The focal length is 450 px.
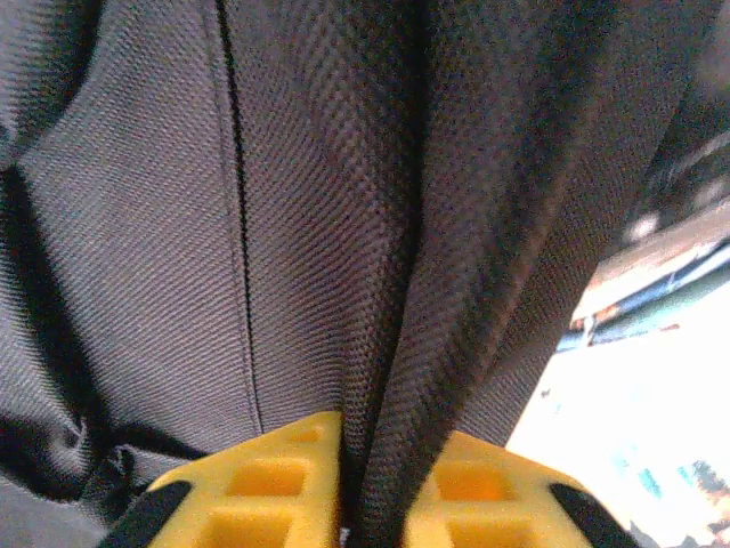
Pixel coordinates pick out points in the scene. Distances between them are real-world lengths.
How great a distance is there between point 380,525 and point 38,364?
157 mm

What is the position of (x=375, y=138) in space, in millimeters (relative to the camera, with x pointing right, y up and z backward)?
(2, 21, -70)

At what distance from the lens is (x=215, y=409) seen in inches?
5.98

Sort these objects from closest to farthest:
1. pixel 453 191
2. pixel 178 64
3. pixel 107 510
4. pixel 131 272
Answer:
pixel 453 191
pixel 178 64
pixel 131 272
pixel 107 510

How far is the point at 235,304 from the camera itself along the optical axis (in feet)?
0.430

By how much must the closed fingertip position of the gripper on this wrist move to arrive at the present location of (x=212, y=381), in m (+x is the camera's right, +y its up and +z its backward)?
(-0.051, -0.002, -0.053)

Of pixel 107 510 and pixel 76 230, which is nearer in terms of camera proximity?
pixel 76 230

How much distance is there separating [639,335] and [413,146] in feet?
0.351

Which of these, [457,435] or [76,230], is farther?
[76,230]

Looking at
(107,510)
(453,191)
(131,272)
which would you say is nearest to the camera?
(453,191)

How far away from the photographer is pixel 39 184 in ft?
0.452

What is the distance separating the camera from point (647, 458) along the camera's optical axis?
14.6 cm

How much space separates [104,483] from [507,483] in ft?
0.610

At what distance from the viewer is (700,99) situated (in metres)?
0.112

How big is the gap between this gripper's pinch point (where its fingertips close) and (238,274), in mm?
59

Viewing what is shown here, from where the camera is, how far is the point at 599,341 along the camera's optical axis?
0.464ft

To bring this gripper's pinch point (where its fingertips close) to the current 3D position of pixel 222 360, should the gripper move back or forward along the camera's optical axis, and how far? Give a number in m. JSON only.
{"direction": "forward", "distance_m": 0.048}

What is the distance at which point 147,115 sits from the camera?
0.381ft

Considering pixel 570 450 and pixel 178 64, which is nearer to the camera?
pixel 178 64

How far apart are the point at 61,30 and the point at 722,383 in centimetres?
20.0

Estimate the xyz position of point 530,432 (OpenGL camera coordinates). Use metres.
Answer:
(0.063, -0.060, -0.166)

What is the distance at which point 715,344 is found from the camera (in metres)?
0.126

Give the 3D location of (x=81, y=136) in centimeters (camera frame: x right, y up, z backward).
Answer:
(-8.0, 3.9, -12.6)

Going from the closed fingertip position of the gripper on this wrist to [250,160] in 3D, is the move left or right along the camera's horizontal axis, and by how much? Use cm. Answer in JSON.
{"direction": "left", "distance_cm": 2.9}

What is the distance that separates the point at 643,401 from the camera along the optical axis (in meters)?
0.141

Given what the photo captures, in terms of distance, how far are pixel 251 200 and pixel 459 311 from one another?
0.072 metres

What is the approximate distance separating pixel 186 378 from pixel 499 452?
113 millimetres
